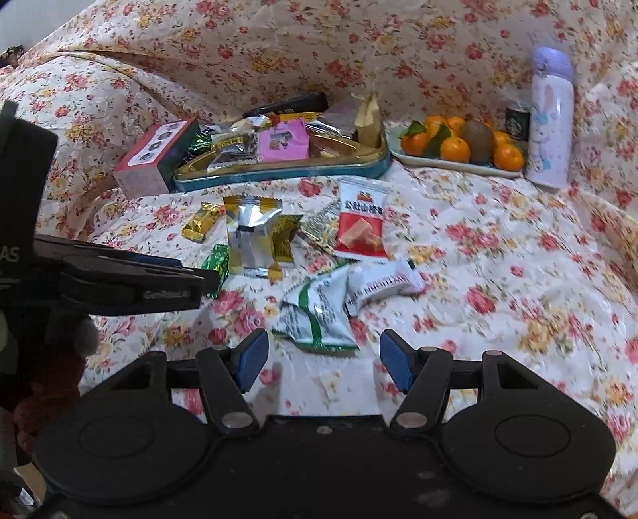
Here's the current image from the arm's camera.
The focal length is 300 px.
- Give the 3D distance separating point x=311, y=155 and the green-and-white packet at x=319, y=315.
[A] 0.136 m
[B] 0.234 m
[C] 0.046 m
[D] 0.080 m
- [B]
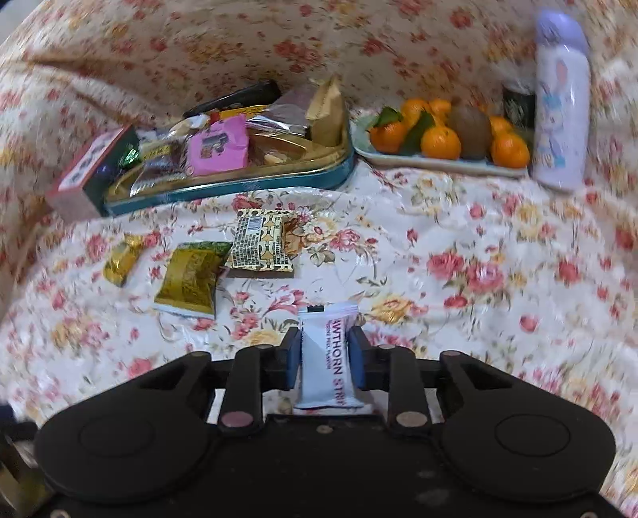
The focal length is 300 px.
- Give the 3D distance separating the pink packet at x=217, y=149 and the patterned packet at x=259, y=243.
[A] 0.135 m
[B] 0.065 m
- [A]
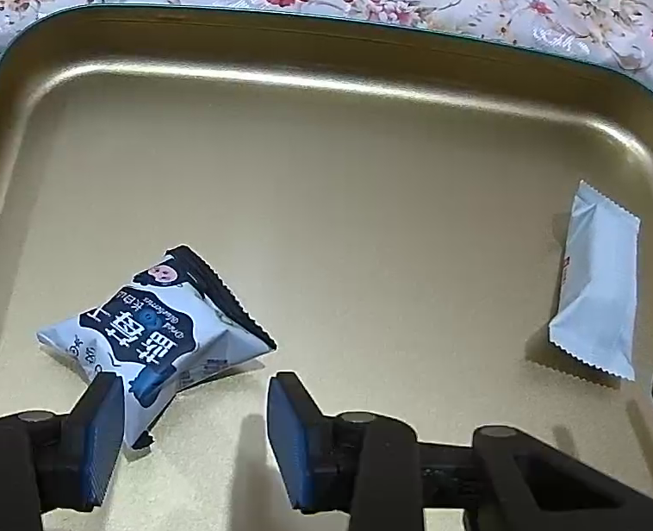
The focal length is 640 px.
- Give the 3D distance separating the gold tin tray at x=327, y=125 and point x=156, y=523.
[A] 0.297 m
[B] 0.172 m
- [B]
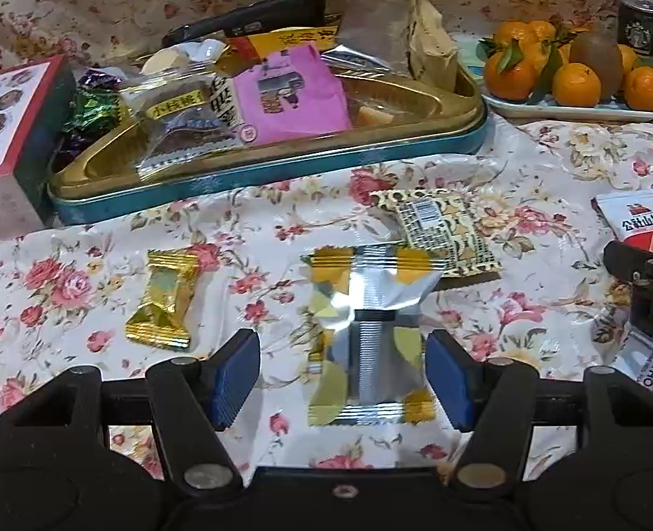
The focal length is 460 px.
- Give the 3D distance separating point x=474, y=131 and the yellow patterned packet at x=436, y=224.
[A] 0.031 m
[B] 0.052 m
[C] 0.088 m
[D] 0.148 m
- [C]
